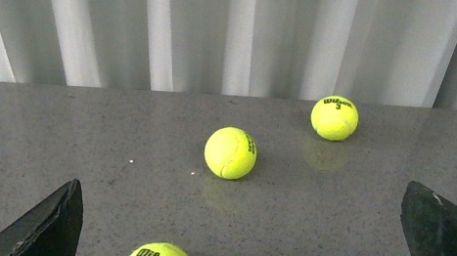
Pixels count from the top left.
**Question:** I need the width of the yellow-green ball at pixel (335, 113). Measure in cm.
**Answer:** 6.6 cm

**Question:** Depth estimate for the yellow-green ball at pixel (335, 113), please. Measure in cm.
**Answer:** 57.5 cm

